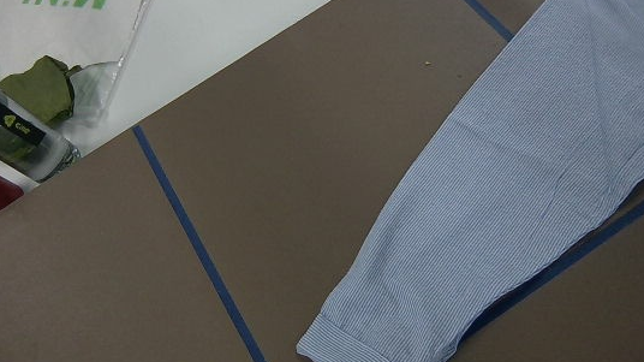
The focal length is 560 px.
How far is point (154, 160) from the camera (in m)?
0.629
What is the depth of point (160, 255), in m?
0.583
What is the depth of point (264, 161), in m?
0.604
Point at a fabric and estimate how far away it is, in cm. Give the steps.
Position in the image: (609, 81)
Edge pixels: (471, 89), (610, 214)
Apparent size = √((610 - 471)² + (214 - 89)²) = 187 px
Real size ≈ 18.5 cm
Distance from the camera = focal length · real size / apparent size = 560 · 18.5 / 187 = 55.4 cm
